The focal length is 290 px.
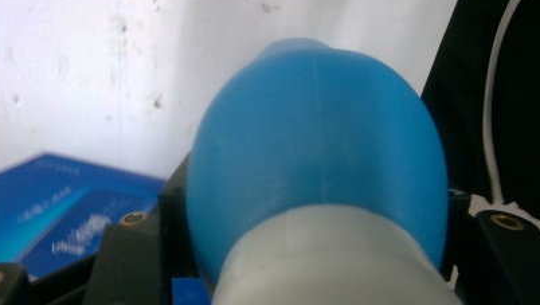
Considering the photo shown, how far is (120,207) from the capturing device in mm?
275

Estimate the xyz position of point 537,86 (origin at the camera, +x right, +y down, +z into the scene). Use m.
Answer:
(0.294, -0.072, 0.318)

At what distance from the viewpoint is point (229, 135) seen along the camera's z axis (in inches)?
2.85

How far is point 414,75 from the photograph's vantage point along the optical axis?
27.7cm

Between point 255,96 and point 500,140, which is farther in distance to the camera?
point 500,140

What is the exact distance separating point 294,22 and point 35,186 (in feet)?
0.95

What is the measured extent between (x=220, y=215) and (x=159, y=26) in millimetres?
261

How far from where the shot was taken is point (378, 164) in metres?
0.07

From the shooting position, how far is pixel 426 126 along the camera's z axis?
7.3 centimetres

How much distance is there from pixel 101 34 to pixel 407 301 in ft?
1.08

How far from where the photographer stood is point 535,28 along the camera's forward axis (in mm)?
304

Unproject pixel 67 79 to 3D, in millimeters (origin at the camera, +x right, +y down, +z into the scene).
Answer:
(-208, -75, 299)

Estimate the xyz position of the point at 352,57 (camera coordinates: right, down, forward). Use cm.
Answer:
(2.2, -2.5, 7.6)

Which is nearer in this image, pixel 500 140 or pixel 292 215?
pixel 292 215

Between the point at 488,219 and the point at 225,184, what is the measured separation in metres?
0.07

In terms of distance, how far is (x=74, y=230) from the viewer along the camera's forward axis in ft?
0.77

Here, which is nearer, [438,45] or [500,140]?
[438,45]

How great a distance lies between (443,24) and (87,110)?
14.17 inches

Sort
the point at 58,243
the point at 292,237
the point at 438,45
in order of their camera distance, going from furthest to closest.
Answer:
the point at 438,45 → the point at 58,243 → the point at 292,237

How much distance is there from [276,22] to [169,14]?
9.9cm

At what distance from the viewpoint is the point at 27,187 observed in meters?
0.27

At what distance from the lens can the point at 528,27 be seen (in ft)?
1.01

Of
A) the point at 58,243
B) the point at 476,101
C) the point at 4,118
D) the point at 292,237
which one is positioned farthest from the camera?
the point at 476,101
